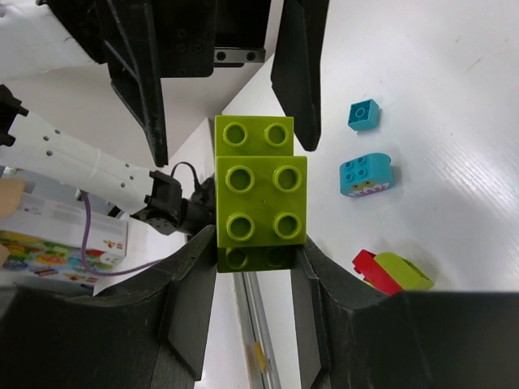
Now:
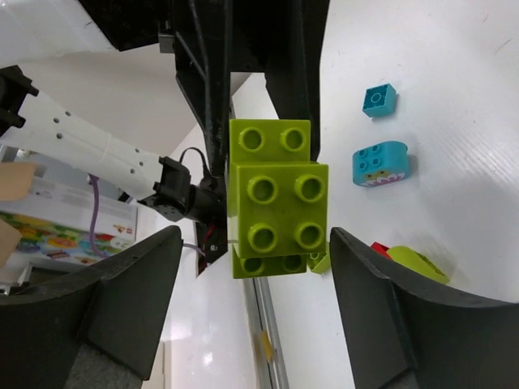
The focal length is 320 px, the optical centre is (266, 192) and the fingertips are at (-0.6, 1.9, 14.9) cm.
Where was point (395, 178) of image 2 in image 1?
[380, 188]
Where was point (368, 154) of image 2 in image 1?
[354, 165]
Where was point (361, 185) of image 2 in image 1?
[348, 195]
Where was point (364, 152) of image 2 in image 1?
[350, 164]
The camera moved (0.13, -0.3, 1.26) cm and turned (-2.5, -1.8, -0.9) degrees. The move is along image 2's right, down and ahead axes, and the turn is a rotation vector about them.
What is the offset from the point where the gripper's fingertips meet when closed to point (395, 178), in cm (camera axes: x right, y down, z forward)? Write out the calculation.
Match in image 1: (380, 188)
Lens distortion: small
Without the rotation = (380, 188) rotated by (2.5, 1.8, 0.9) degrees = (392, 176)
Parallax in x = 392 - 395 = -3 px, too small to triangulate
Depth ≈ 34.8 cm
Right of the camera = (x - centre x) * depth / focal length = (395 - 266) * 34.8 / 320 = 14.0 cm
Down from the camera = (y - centre y) * depth / focal length = (178 - 192) * 34.8 / 320 = -1.5 cm
Offset = (right, down, depth) - fingertips = (14.0, -1.5, 34.8) - (-0.6, 1.9, 14.9) = (14.6, -3.4, 19.9) cm
Between the fingers? no
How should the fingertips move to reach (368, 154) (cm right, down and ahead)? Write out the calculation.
Match in image 1: (354, 165)
Lens distortion: small
Without the rotation = (354, 165) rotated by (2.5, 1.8, 0.9) degrees = (366, 152)
Parallax in x = 366 - 368 = -2 px, too small to triangulate
Depth ≈ 35.0 cm
Right of the camera = (x - centre x) * depth / focal length = (368 - 266) * 35.0 / 320 = 11.2 cm
Down from the camera = (y - centre y) * depth / focal length = (154 - 192) * 35.0 / 320 = -4.2 cm
Offset = (right, down, depth) - fingertips = (11.2, -4.2, 35.0) - (-0.6, 1.9, 14.9) = (11.8, -6.1, 20.1) cm
Between the fingers? no
